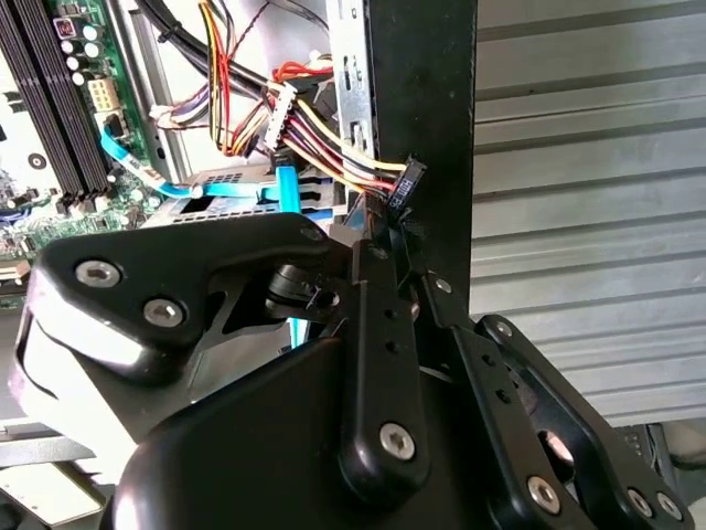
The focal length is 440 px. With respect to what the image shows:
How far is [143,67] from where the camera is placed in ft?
0.99

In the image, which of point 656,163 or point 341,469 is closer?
point 341,469

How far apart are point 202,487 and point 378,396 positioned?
0.03 metres

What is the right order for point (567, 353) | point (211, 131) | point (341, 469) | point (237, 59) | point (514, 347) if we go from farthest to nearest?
1. point (567, 353)
2. point (237, 59)
3. point (211, 131)
4. point (514, 347)
5. point (341, 469)

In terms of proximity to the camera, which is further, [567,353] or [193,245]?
[567,353]

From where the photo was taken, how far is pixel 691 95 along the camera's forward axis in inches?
13.09

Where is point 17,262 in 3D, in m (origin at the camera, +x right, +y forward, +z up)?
(-0.271, 0.350, 0.000)

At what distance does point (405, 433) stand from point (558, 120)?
1.115 ft

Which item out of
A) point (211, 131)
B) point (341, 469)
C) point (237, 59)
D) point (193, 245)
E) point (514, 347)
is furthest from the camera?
point (237, 59)

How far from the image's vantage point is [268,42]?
0.974 feet

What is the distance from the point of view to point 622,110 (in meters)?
0.34

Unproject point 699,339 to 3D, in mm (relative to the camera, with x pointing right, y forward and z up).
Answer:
(362, 448, -80)

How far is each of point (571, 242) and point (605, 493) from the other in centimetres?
34.6

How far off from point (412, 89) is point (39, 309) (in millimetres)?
132

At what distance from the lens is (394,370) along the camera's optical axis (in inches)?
3.15

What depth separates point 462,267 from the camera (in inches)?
7.48

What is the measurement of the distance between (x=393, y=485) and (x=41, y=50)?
13.56 inches

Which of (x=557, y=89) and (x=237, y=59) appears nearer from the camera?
(x=237, y=59)

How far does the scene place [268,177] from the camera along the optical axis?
0.28 meters

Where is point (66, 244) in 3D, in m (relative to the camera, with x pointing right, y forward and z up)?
(-0.048, 0.073, 0.003)

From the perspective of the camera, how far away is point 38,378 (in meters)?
0.07

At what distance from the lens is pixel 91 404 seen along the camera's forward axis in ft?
0.22

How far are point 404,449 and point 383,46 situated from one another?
0.13 metres
